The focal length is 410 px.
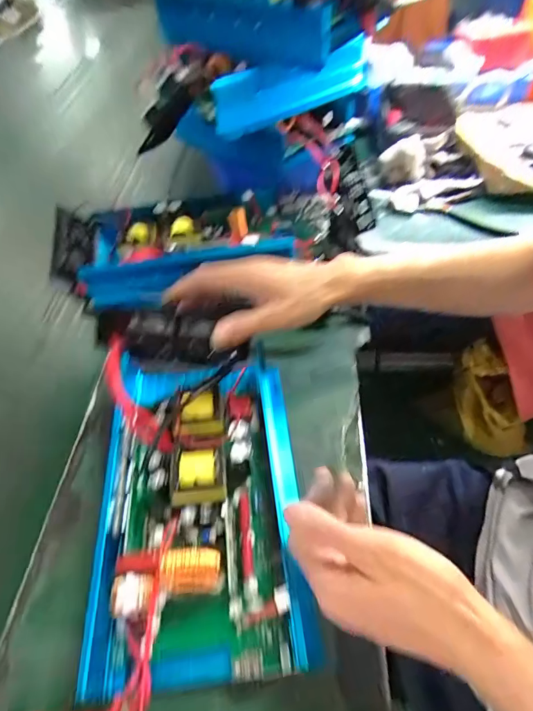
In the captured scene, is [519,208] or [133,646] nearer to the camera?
[133,646]

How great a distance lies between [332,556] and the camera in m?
0.248

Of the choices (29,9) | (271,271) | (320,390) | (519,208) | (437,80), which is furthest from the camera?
(29,9)

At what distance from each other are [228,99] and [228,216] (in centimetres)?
13.1

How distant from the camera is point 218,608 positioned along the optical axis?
297 mm

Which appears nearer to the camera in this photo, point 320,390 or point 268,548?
point 268,548

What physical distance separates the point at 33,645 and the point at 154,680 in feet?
0.320

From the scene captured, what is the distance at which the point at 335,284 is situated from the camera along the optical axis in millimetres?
375

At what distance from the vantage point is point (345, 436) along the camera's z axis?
0.398 meters

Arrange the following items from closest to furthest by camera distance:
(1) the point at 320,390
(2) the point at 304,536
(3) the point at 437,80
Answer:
(2) the point at 304,536 < (1) the point at 320,390 < (3) the point at 437,80

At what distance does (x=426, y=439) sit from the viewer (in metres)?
1.193

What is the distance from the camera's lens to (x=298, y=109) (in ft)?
1.765

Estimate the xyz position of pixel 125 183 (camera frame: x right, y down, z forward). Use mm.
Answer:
(-267, -326, 775)

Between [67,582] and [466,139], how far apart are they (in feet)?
2.554

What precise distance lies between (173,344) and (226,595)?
200mm

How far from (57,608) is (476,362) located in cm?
104.3

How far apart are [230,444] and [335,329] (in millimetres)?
218

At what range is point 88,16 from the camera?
97.7 cm

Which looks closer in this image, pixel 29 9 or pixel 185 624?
pixel 185 624

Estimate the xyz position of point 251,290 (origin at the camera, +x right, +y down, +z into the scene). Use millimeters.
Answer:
(-13, -58, 369)

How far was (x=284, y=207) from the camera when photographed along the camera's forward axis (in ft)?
2.153

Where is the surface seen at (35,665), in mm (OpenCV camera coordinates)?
(-165, 221, 293)

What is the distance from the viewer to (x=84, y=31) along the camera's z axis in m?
1.068
